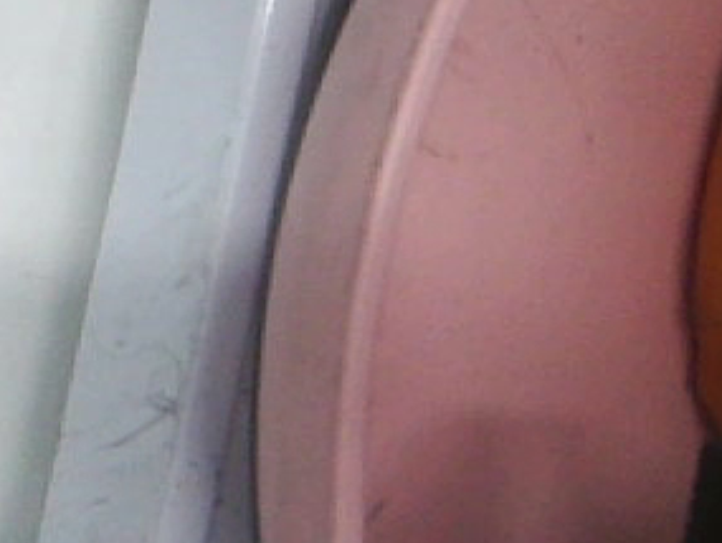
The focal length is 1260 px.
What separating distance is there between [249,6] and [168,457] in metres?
0.05

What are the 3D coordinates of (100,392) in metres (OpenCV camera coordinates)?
(-0.033, 0.015, 0.160)

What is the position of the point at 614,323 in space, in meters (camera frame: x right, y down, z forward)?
(0.035, 0.007, 0.181)

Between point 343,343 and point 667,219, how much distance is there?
0.08 meters

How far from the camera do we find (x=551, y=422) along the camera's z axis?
178 mm

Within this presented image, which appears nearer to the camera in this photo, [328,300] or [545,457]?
[328,300]

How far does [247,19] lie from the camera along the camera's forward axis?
0.14 metres

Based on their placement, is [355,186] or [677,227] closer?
[355,186]

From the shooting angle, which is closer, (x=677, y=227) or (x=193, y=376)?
(x=193, y=376)

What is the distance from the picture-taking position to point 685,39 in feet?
0.58

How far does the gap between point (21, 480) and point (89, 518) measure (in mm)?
42

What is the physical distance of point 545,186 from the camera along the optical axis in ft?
0.56

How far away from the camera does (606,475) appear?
18.5 centimetres

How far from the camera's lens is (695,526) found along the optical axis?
123mm

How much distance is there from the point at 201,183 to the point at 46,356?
0.195 ft

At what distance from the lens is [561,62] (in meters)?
0.17

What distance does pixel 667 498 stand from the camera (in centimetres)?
19.2

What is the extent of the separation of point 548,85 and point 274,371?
5.8cm

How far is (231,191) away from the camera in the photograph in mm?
145

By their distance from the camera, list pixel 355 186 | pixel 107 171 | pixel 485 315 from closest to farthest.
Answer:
pixel 355 186, pixel 485 315, pixel 107 171

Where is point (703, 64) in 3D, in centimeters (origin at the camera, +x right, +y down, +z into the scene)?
(4.8, -2.9, 18.1)

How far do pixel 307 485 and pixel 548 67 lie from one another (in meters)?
0.07

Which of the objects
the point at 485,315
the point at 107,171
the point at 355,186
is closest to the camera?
the point at 355,186
